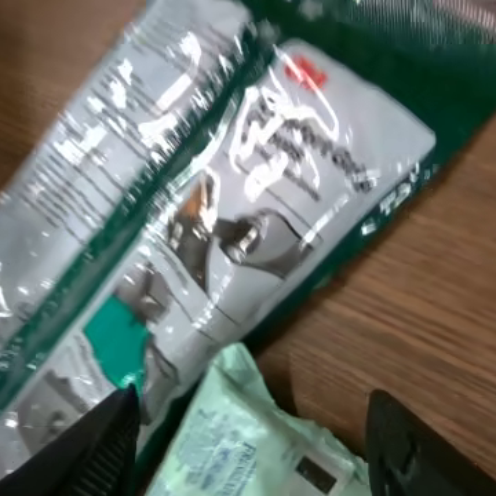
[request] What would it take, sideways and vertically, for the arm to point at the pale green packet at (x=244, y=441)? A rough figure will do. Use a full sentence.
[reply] In the wrist camera view, aligning the jaws with the pale green packet at (x=244, y=441) takes a move of 2 mm left and 38 mm down.
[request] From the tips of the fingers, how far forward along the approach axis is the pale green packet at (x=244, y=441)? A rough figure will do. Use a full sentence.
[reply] The approach depth from the fingertips to the pale green packet at (x=244, y=441) is about 26 mm.
